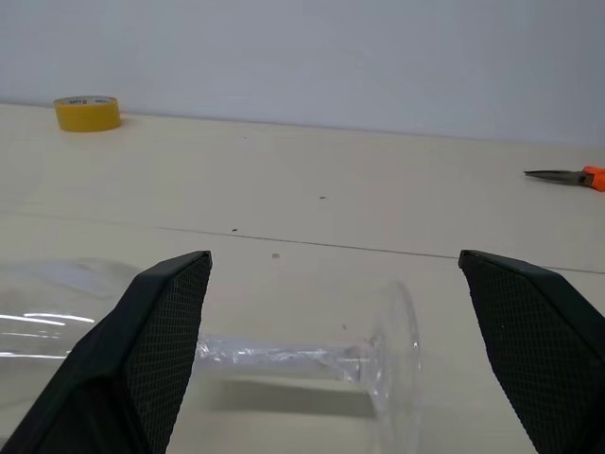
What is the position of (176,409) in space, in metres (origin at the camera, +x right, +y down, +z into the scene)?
(-0.025, 0.037, 0.076)

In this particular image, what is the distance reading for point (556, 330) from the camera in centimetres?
6.6

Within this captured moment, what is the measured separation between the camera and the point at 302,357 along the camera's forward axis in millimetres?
173

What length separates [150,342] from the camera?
65mm

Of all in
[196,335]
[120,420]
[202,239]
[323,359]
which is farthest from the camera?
[202,239]

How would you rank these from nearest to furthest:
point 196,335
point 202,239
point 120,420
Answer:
point 120,420 → point 196,335 → point 202,239

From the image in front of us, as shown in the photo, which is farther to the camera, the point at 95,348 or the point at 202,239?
the point at 202,239

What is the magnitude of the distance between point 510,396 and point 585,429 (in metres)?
0.019

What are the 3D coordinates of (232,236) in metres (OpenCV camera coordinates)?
(-0.056, 0.008, 0.311)

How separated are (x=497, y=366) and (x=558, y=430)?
20 millimetres

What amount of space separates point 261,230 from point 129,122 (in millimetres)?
432

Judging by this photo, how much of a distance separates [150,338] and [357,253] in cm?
24.6

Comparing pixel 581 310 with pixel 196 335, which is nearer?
pixel 581 310

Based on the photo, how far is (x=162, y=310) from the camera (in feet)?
0.227

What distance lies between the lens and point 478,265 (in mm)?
94

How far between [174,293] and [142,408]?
22 mm

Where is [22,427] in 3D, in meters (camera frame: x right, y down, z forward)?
(-0.040, 0.029, 0.054)

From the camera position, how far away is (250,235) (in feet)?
1.034

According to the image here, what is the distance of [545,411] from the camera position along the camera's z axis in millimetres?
69

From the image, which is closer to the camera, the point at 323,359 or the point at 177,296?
the point at 177,296

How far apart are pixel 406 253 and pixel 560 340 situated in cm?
24.5

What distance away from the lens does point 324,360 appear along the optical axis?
172 millimetres

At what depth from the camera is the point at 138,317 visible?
0.064 meters
